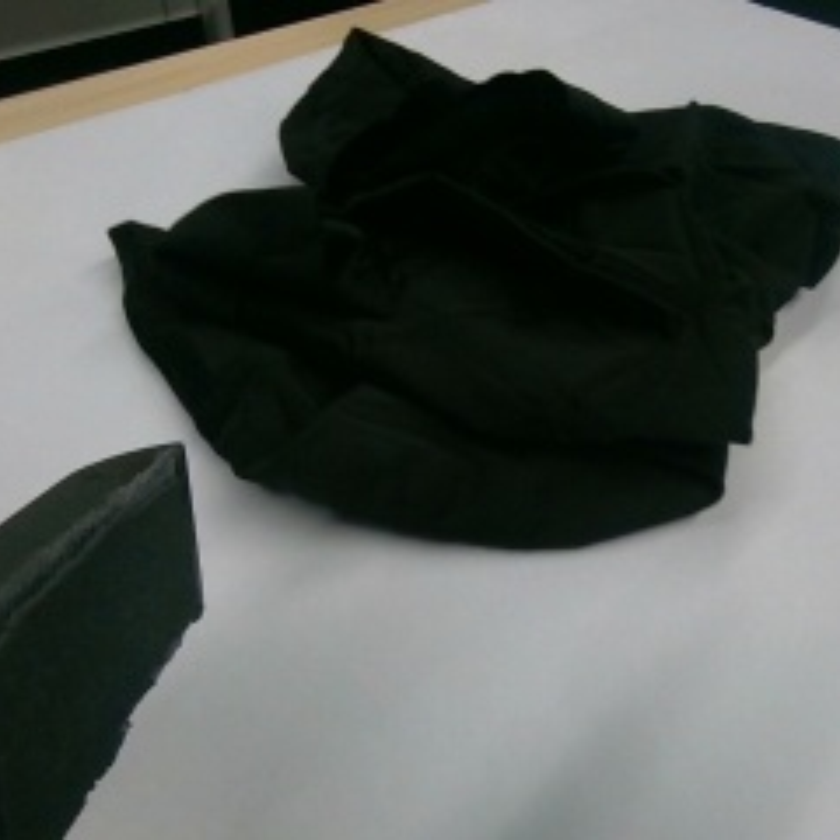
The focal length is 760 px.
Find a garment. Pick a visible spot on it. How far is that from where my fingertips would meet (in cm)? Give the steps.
Where the fingertips would meet: pixel (565, 470), depth ≈ 11.4 cm
Garment: pixel (495, 299), depth ≈ 22.7 cm
Forward = object depth − fingertip depth = 22.7 − 11.4 = 11.3 cm
Right of the fingertips ≈ -1.1 cm
Down from the fingertips ≈ -4.4 cm
Total distance = √(forward² + right² + down²) = √(11.3² + (-1.1)² + (-4.4)²) = 12.2 cm
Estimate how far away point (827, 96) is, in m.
0.44
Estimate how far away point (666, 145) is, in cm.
28.2
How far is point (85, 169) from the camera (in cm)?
32.9
